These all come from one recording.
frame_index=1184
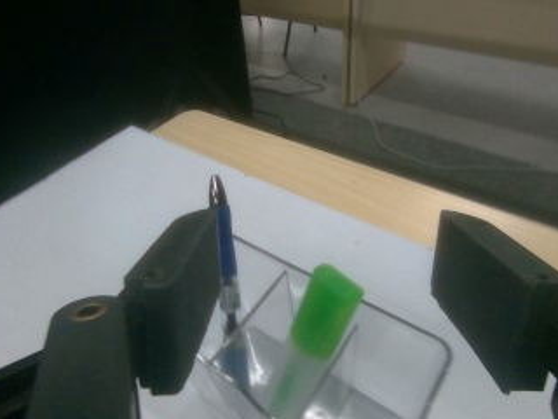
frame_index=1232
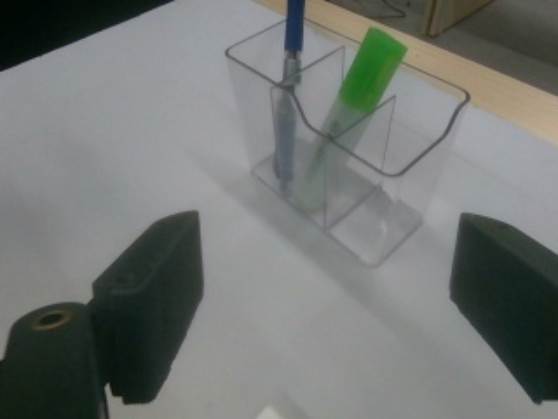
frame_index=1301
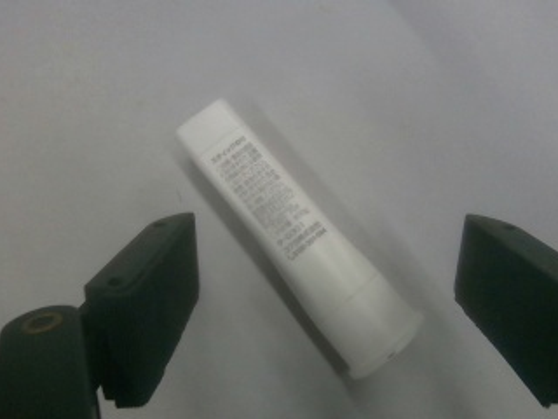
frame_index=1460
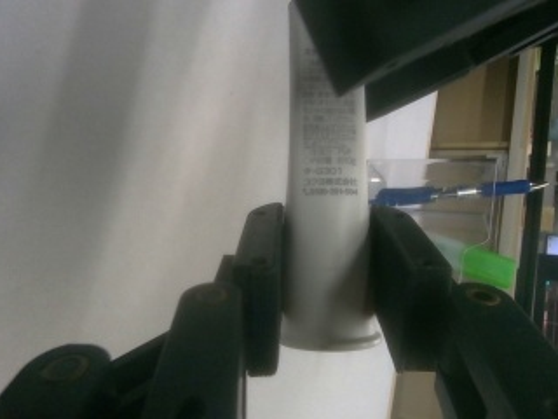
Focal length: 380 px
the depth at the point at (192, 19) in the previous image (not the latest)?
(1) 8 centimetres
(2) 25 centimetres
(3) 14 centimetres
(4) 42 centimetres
(3)
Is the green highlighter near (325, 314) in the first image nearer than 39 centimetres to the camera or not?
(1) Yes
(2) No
(1)
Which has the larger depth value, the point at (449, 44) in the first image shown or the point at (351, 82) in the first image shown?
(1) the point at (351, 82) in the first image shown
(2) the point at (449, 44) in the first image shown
(1)
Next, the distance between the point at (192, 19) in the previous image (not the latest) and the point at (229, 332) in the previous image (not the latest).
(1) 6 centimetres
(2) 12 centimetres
(2)
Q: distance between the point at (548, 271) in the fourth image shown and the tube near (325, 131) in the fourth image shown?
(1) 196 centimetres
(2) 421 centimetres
(1)
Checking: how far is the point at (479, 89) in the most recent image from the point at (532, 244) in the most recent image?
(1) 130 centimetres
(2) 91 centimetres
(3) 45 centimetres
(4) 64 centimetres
(2)
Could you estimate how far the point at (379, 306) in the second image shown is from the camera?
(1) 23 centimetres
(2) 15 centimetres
(1)
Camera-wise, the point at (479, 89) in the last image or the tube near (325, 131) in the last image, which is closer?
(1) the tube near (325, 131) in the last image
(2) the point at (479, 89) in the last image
(1)
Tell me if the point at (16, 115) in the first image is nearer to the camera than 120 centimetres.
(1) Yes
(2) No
(1)
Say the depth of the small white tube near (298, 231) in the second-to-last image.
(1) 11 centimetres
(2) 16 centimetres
(1)
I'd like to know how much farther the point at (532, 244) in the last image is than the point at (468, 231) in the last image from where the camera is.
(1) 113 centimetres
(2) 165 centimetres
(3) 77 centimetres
(3)
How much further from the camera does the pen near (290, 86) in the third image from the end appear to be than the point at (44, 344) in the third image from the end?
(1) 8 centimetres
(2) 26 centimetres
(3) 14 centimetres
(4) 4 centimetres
(3)
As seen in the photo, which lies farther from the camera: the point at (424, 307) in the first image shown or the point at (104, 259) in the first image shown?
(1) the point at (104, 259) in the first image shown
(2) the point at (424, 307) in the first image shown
(1)
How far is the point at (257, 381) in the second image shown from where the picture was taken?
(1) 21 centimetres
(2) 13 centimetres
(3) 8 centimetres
(1)
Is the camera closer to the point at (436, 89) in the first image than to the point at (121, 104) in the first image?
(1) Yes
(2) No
(2)
